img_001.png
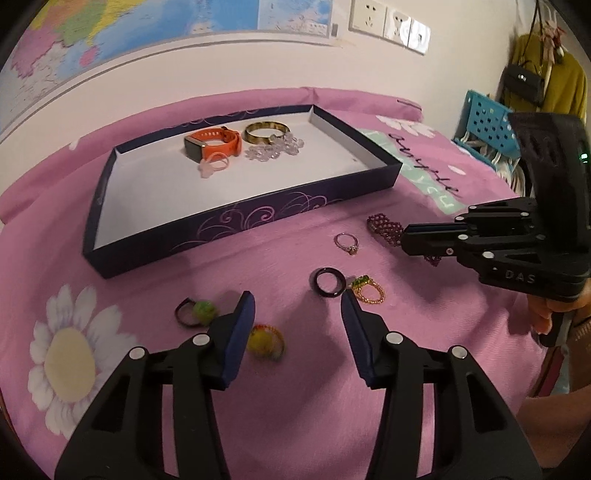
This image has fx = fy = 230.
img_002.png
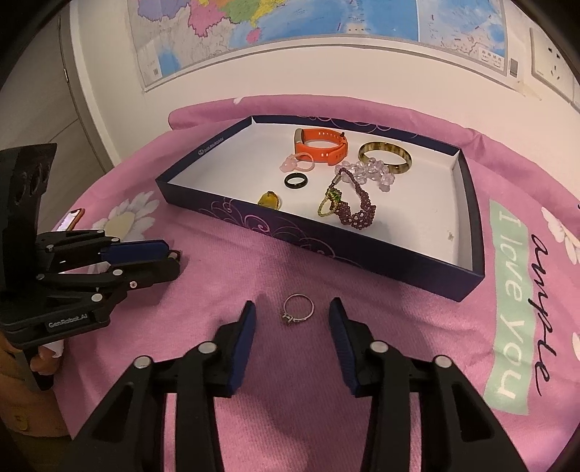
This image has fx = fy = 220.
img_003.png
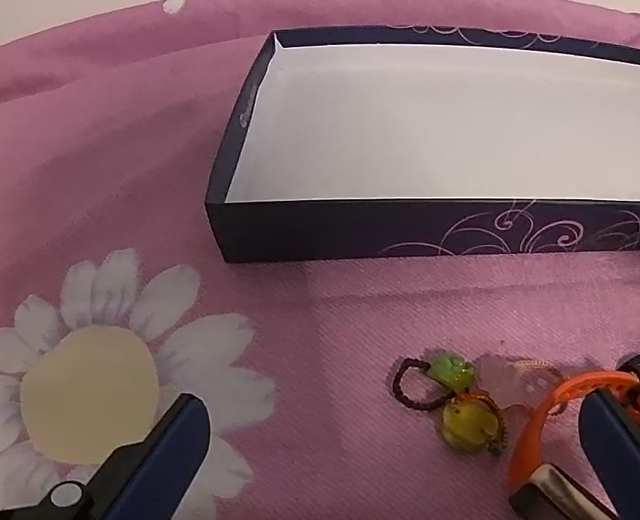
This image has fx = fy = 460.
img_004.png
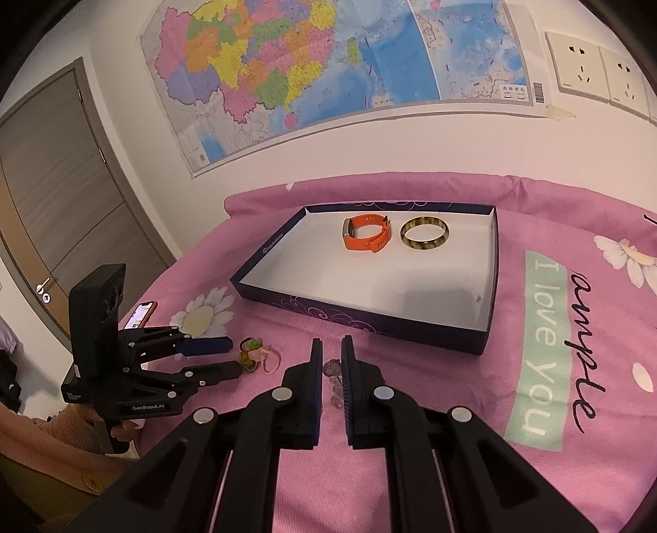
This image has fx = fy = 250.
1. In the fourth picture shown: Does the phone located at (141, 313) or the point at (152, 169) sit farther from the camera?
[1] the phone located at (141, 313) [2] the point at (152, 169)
2
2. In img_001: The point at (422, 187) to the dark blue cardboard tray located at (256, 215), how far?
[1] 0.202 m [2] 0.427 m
1
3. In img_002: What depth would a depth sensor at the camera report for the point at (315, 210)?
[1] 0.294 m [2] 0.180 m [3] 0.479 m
2
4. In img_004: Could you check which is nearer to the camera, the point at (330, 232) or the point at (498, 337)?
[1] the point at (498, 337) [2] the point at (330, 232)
1
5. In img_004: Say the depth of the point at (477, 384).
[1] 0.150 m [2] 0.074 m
1
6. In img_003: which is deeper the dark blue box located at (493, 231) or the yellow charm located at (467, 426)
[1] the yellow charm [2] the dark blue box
2
